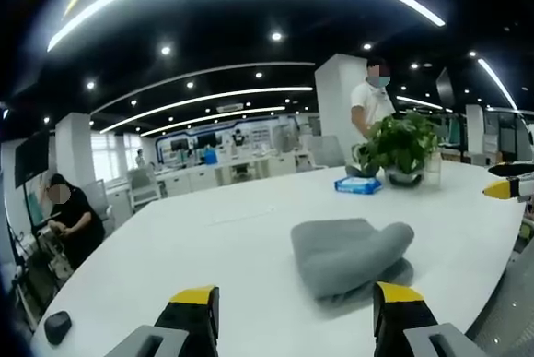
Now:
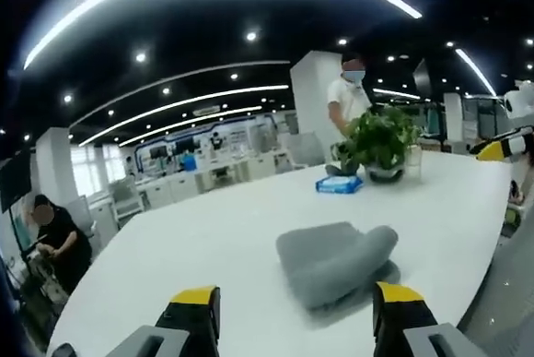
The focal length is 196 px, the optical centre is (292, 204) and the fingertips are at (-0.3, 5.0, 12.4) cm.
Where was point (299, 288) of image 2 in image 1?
[310, 278]
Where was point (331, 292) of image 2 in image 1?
[342, 284]
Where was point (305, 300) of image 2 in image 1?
[315, 290]
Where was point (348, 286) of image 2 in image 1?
[360, 278]
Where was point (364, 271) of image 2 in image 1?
[377, 265]
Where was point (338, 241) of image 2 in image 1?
[352, 235]
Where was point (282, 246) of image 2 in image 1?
[296, 237]
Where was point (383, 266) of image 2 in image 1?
[396, 263]
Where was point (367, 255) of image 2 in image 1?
[381, 250]
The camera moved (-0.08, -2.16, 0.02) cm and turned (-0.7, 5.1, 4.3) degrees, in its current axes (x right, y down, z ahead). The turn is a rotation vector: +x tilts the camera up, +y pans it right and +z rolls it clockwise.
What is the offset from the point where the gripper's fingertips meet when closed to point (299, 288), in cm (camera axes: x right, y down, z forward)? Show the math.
Match in image 1: (310, 278)
Lens distortion: too large to triangulate
Depth ~ 26.1 cm
Right of the camera ~ 1.0 cm
Down from the camera ~ 11.9 cm
Offset = (right, down, depth) - fingertips = (1.0, 11.9, 26.1) - (-0.3, 5.0, 12.4) = (1.3, 6.9, 13.7) cm
Between the fingers? no
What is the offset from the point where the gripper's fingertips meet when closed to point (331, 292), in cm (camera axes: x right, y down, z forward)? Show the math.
Match in image 1: (342, 284)
Lens distortion: too large to triangulate
Depth ~ 23.7 cm
Right of the camera ~ 5.2 cm
Down from the camera ~ 11.7 cm
Offset = (right, down, depth) - fingertips = (5.2, 11.7, 23.7) - (-0.3, 5.0, 12.4) = (5.5, 6.7, 11.3) cm
Between the fingers? no
